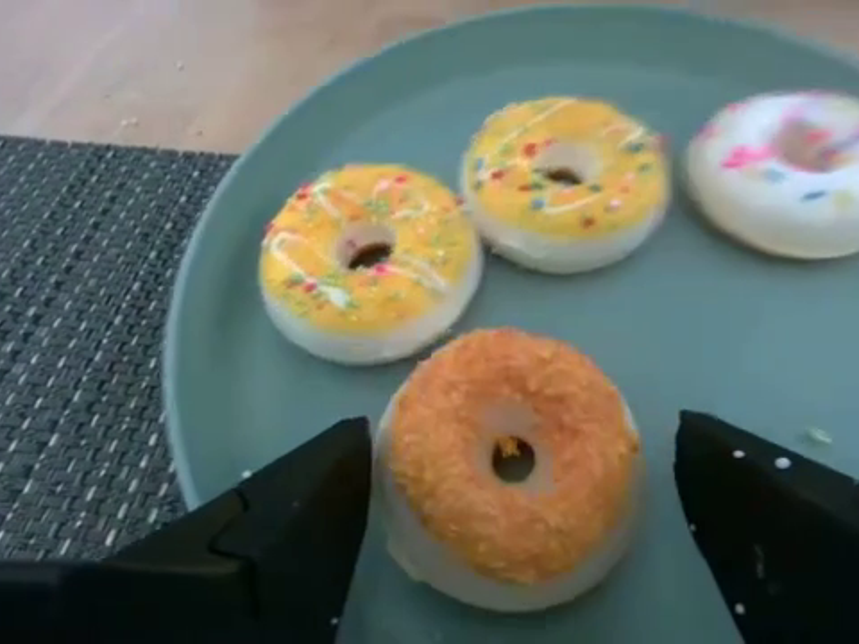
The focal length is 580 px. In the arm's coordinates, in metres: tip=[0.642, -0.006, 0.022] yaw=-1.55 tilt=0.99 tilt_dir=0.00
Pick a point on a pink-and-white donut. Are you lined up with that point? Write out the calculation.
Pink-and-white donut: at (800, 170)
Going straight down, the gripper lands at: (518, 429)
Gap right in the image ≈ 0.065 m
Gap up in the image ≈ 0.056 m
Image right, in the arm's axes = (cos(yaw), sin(yaw)) = (cos(-1.55), sin(-1.55)) = (0.021, -1.000)
Image up, in the arm's axes = (-sin(yaw), cos(yaw)) = (1.000, 0.021)
Move = gap right × image right + gap up × image up = 0.065 × (0.021, -1.000) + 0.056 × (1.000, 0.021) = (0.057, -0.064) m
New position = tip + move = (0.642, -0.006) + (0.057, -0.064) = (0.699, -0.070) m
Distance to move = √(0.057² + (-0.064)²) = 0.086 m
Lined up (within 0.02 m)? 0.086 ≥ 0.02, so no
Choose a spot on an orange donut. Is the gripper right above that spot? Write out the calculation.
Orange donut: at (510, 455)
Going straight down, the gripper lands at: (518, 429)
Gap right in the image ≈ -0.002 m
Gap up in the image ≈ -0.009 m
Image right, in the arm's axes = (cos(yaw), sin(yaw)) = (cos(-1.55), sin(-1.55)) = (0.021, -1.000)
Image up, in the arm's axes = (-sin(yaw), cos(yaw)) = (1.000, 0.021)
Move = gap right × image right + gap up × image up = -0.002 × (0.021, -1.000) + (-0.009) × (1.000, 0.021) = (-0.009, 0.002) m
New position = tip + move = (0.642, -0.006) + (-0.009, 0.002) = (0.633, -0.004) m
Distance to move = √((-0.009)² + 0.002²) = 0.009 m
Lined up (within 0.02 m)? 0.009 < 0.02, so yes
